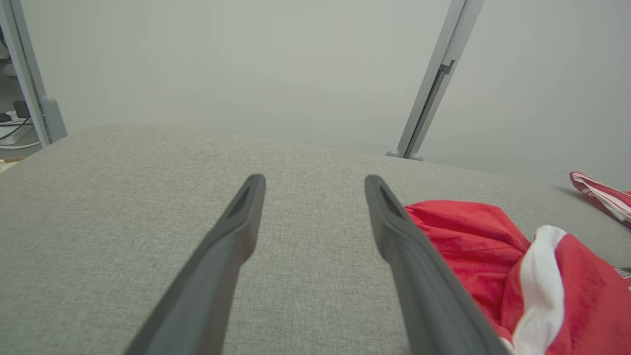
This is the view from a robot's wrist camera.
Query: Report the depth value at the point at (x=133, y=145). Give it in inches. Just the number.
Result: 14.0
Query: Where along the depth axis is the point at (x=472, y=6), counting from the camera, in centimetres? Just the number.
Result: 54.4
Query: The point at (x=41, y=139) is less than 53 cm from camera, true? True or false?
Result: false
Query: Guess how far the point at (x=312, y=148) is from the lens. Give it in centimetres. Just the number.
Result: 42.2
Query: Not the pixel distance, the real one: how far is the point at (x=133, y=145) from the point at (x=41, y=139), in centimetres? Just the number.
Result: 75.0
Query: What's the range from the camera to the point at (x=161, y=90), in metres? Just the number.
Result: 0.681
